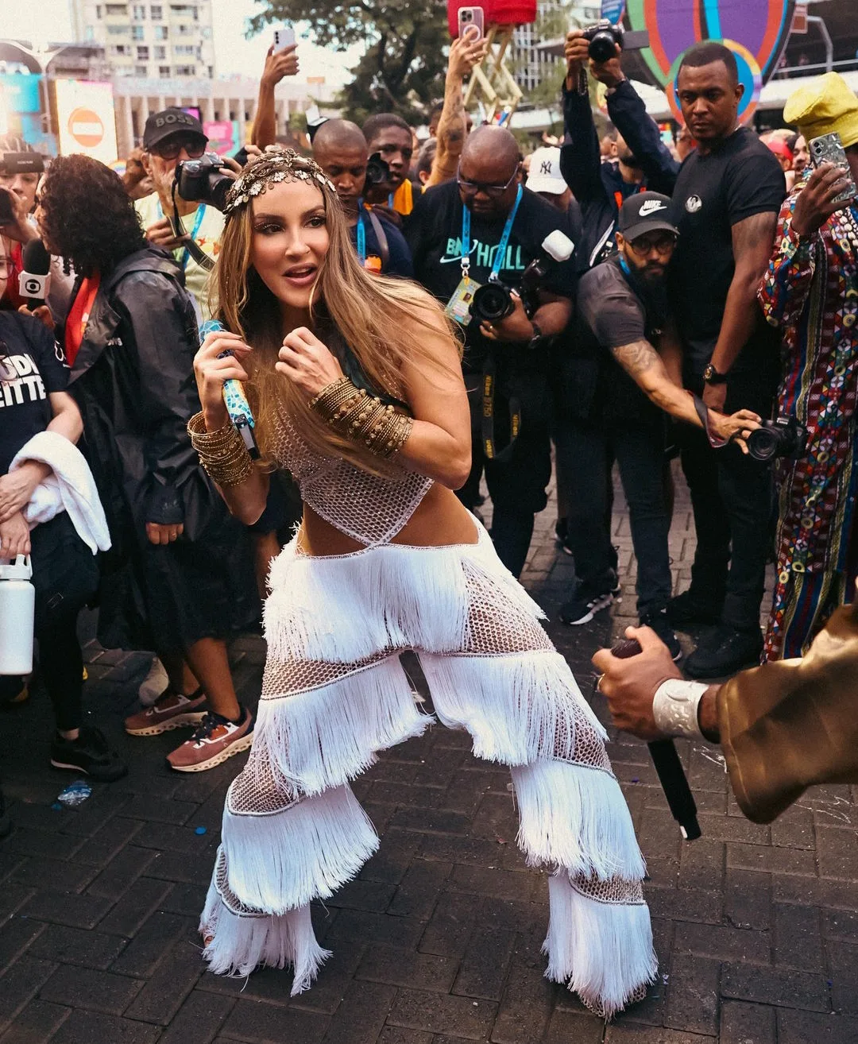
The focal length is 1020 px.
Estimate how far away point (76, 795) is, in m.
3.652
